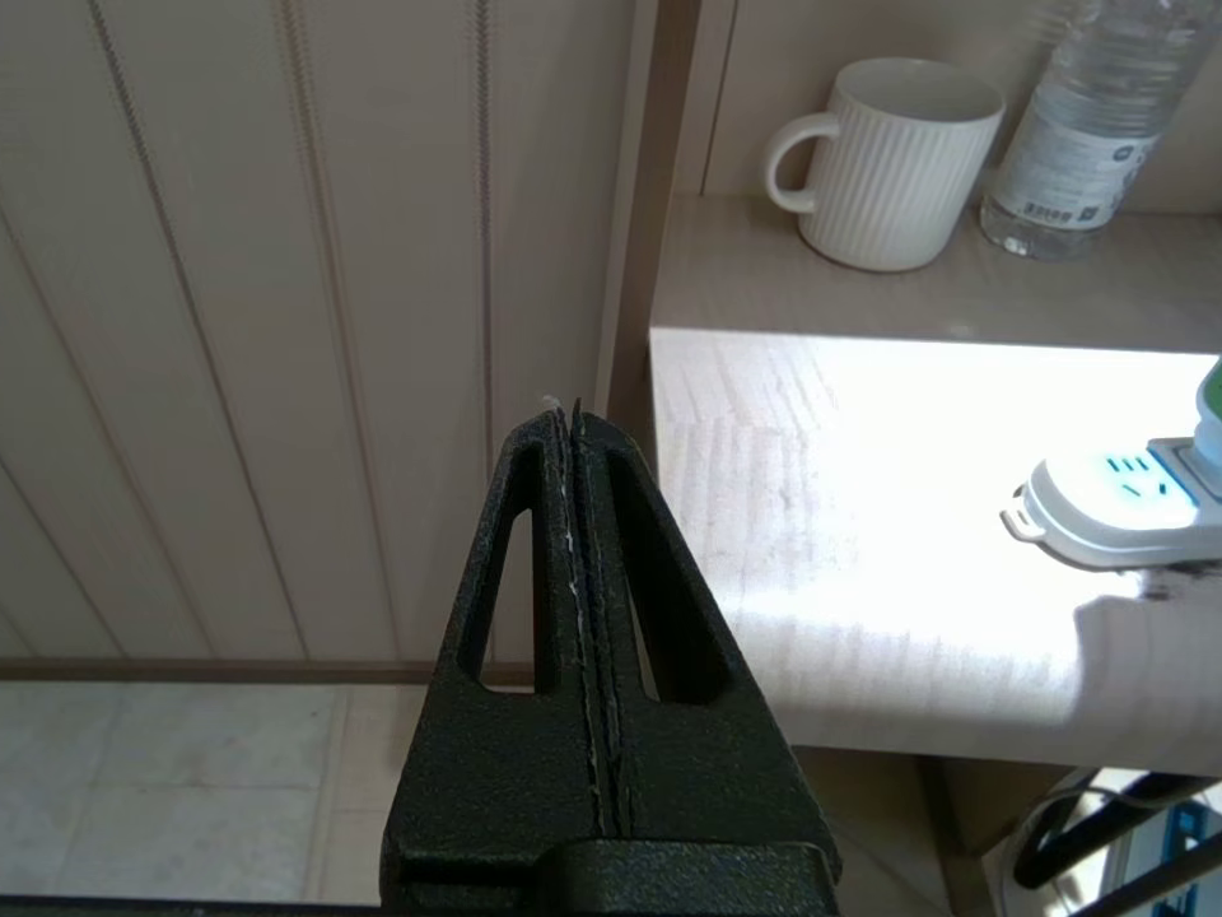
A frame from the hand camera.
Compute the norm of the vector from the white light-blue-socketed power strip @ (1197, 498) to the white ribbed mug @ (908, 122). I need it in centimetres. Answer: about 22.9 centimetres
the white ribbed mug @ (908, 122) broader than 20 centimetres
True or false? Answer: false
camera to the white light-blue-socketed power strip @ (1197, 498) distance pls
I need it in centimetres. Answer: about 34.3 centimetres
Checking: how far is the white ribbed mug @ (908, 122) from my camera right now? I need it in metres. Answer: about 0.435 metres
